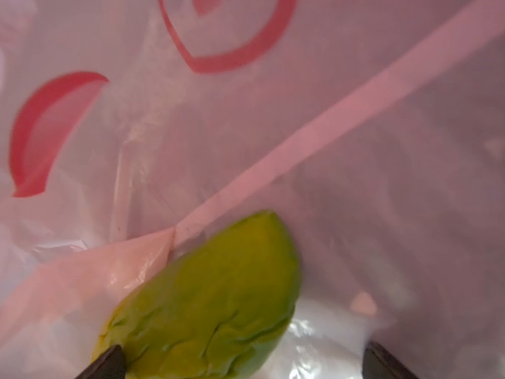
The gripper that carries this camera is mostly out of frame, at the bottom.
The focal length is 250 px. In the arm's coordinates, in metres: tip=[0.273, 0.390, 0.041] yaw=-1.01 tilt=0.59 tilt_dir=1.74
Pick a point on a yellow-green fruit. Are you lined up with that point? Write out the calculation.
Yellow-green fruit: pixel (210, 309)
Where the gripper would land: (239, 359)
Gap right in the picture ≈ -0.009 m
Gap up in the picture ≈ 0.020 m
Picture right, in the arm's axes = (cos(yaw), sin(yaw)) = (cos(-1.01), sin(-1.01)) = (0.532, -0.847)
Picture up, in the arm's axes = (-sin(yaw), cos(yaw)) = (0.847, 0.532)
Move = gap right × picture right + gap up × picture up = -0.009 × (0.532, -0.847) + 0.020 × (0.847, 0.532) = (0.012, 0.018) m
Goal = tip + move = (0.273, 0.390) + (0.012, 0.018) = (0.285, 0.408) m
Distance to move = √(0.012² + 0.018²) = 0.022 m
Lined up (within 0.02 m)? 0.022 ≥ 0.02, so no
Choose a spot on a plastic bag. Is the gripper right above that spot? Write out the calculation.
Plastic bag: pixel (391, 154)
Where the gripper would land: (239, 359)
Gap right in the picture ≈ 0.040 m
Gap up in the picture ≈ 0.071 m
Picture right, in the arm's axes = (cos(yaw), sin(yaw)) = (cos(-1.01), sin(-1.01)) = (0.532, -0.847)
Picture up, in the arm's axes = (-sin(yaw), cos(yaw)) = (0.847, 0.532)
Move = gap right × picture right + gap up × picture up = 0.040 × (0.532, -0.847) + 0.071 × (0.847, 0.532) = (0.081, 0.004) m
Goal = tip + move = (0.273, 0.390) + (0.081, 0.004) = (0.354, 0.394) m
Distance to move = √(0.081² + 0.004²) = 0.081 m
Lined up (within 0.02 m)? 0.081 ≥ 0.02, so no
